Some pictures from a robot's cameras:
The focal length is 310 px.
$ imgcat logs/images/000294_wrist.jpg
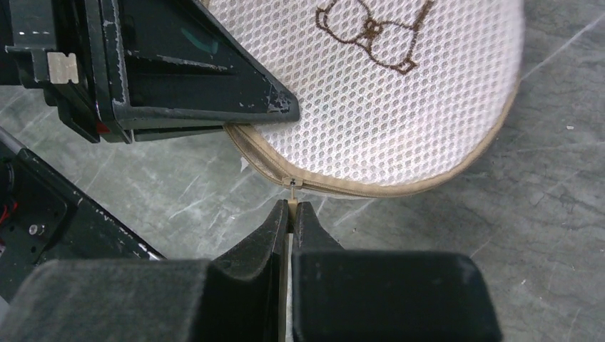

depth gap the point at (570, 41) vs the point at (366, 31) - 3.2 inches
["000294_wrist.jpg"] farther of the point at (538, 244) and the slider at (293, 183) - The point at (538, 244)
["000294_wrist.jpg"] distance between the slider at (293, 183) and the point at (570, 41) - 9.7 inches
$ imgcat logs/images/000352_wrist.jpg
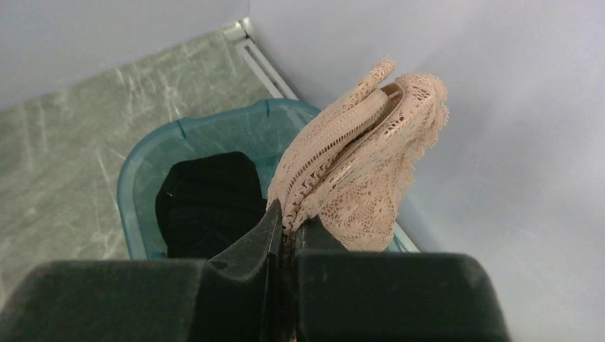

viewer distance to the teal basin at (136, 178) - 11.8 inches
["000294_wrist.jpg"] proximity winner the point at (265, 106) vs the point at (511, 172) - The point at (265, 106)
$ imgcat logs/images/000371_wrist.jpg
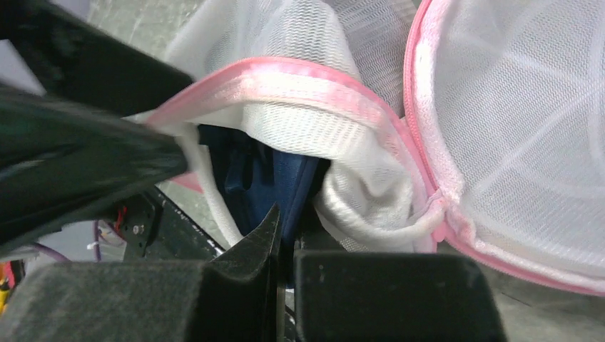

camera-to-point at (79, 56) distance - 6.3 inches
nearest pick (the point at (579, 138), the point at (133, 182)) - The point at (133, 182)
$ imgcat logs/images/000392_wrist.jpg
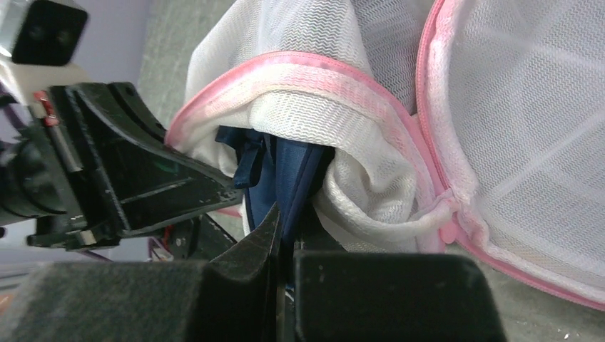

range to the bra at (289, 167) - 4.5 inches
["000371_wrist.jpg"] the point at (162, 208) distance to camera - 14.2 inches
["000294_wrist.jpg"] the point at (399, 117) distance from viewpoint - 5.9 inches
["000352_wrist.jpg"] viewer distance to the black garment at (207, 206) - 12.8 inches
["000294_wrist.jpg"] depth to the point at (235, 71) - 5.6 inches
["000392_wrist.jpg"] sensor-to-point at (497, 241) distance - 6.2 inches
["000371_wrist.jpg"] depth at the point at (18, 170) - 3.9 inches
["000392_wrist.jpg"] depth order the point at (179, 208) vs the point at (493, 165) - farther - The point at (179, 208)
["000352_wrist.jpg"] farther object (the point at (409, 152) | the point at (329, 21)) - The point at (329, 21)
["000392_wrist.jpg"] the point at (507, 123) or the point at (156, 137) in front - The point at (507, 123)
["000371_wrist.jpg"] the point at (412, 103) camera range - 6.2 inches
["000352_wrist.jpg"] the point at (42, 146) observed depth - 14.3 inches
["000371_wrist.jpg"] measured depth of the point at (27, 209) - 4.1 inches
